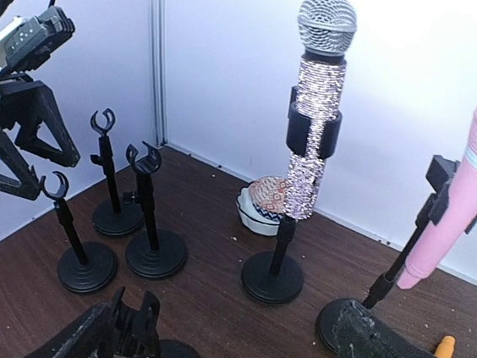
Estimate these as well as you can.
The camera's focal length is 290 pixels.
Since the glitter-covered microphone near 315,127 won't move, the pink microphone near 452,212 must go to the left in the image to meet it.
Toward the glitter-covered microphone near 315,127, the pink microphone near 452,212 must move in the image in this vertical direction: up.
